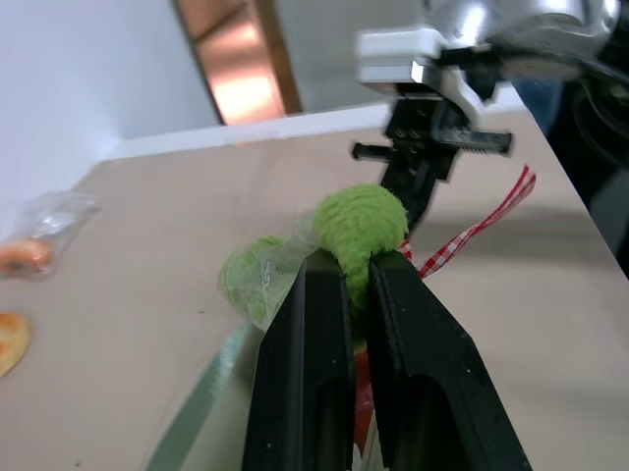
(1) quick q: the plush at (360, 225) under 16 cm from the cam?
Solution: Yes
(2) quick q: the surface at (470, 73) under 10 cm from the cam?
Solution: No
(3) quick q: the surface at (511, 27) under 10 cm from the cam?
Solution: No
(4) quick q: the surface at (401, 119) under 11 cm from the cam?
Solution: No
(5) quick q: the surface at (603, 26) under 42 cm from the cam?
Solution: Yes
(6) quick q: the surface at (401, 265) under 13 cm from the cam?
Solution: Yes
